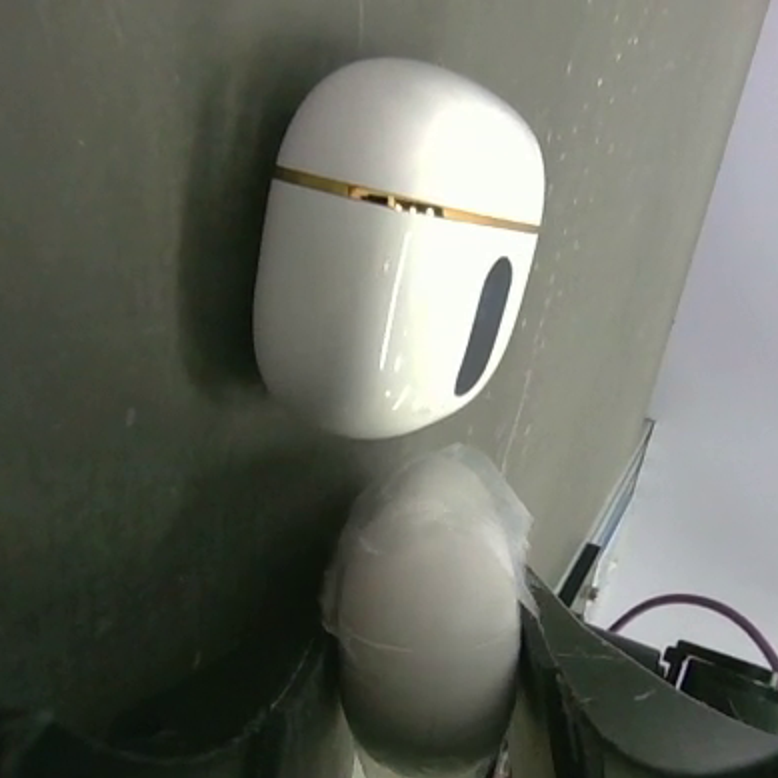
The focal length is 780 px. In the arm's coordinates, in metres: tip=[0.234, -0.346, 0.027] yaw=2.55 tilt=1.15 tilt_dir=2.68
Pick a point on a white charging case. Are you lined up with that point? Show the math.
White charging case: at (409, 179)
Where the gripper would land, going straight down: (356, 557)
Offset right in the image ≈ -0.015 m (as if seen from straight overhead; perspective puts the point's pixel right of the landing spot)
Offset up in the image ≈ 0.084 m
Image right, in the arm's axes = (cos(yaw), sin(yaw)) = (cos(2.55), sin(2.55)) = (-0.830, 0.558)
Image up, in the arm's axes = (-sin(yaw), cos(yaw)) = (-0.558, -0.830)
Move = offset right × image right + offset up × image up = -0.015 × (-0.830, 0.558) + 0.084 × (-0.558, -0.830) = (-0.034, -0.078) m
New position = tip + move = (0.234, -0.346) + (-0.034, -0.078) = (0.200, -0.424) m
Length of the move = √((-0.034)² + (-0.078)²) = 0.085 m
Lined up (within 0.02 m)? 0.085 ≥ 0.02, so no
